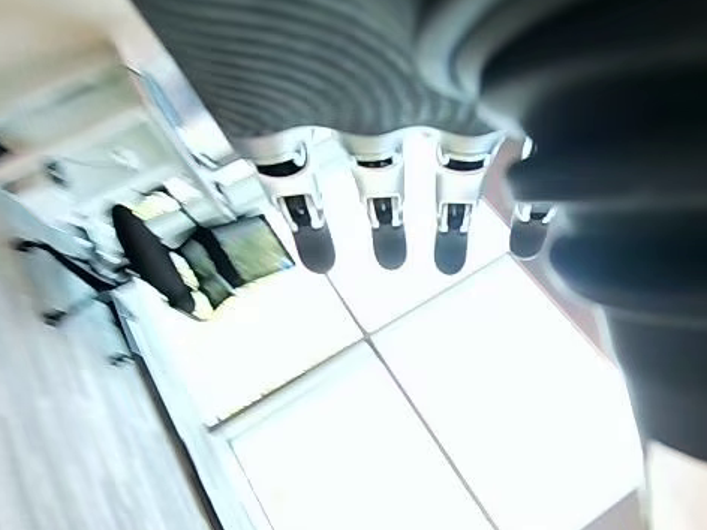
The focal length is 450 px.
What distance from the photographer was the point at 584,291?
0.222 feet

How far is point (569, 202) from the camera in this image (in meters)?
0.06

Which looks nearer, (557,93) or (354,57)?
(557,93)

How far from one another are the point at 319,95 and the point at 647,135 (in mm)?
59

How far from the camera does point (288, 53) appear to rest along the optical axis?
0.08 meters

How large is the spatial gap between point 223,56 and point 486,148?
0.07m

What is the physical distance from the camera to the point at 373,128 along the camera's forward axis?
0.318 feet

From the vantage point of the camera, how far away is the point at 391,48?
0.08 metres

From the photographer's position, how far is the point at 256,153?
0.376 feet

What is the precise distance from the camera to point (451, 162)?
0.450 ft

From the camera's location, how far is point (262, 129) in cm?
10.0

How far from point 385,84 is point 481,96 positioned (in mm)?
25

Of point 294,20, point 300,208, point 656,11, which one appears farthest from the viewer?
point 300,208

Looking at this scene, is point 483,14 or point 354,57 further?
point 354,57

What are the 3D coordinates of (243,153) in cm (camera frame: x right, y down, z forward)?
(-2.6, -2.6, 11.7)

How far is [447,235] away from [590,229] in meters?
0.11

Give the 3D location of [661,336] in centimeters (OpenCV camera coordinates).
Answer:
(4.6, 1.1, 6.2)

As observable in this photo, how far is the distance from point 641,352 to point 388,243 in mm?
123

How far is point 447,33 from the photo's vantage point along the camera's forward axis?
2.51 inches

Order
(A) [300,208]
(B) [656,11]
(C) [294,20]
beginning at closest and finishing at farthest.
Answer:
1. (B) [656,11]
2. (C) [294,20]
3. (A) [300,208]

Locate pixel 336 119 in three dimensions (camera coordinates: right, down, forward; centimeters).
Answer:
(-0.3, -2.9, 9.5)

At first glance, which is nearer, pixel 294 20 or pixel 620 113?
pixel 620 113

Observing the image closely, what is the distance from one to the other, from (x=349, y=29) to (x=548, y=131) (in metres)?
0.04
